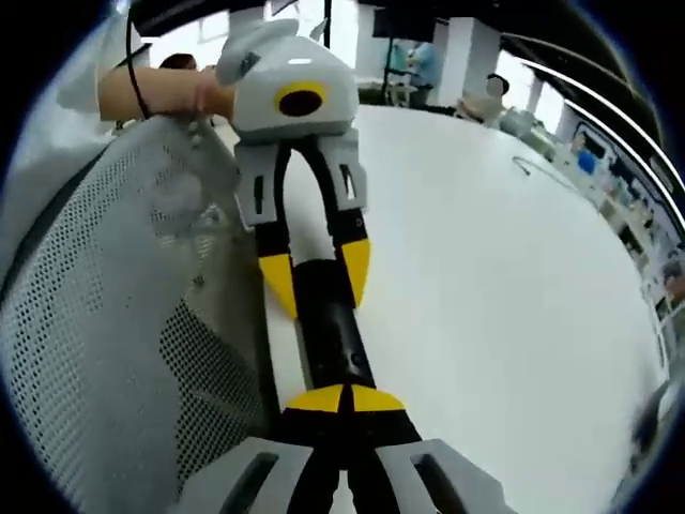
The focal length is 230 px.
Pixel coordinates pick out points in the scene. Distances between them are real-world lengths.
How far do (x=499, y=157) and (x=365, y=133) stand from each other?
0.37 metres

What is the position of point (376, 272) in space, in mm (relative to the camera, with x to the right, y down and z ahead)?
(29, -2, 199)

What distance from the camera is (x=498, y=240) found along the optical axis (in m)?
0.24

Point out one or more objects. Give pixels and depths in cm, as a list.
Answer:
- remote (326,321): 14.4 cm

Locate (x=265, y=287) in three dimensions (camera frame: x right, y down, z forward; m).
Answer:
(-0.065, 0.010, 0.184)

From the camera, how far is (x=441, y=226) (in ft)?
0.79

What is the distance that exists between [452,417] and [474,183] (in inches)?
14.06

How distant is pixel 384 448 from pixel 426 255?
190mm

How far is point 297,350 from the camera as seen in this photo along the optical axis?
15.5 cm

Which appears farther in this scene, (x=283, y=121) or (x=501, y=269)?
(x=501, y=269)

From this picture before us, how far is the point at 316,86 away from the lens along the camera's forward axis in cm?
8.0

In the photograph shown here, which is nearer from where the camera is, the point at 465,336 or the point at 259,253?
the point at 259,253

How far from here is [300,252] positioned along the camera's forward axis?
21.0cm

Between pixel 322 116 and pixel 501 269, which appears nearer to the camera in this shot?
pixel 322 116

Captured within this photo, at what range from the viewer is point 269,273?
14.0cm

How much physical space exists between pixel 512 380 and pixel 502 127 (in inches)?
126.80

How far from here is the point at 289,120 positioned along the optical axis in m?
0.10

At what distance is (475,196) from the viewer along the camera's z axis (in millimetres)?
293
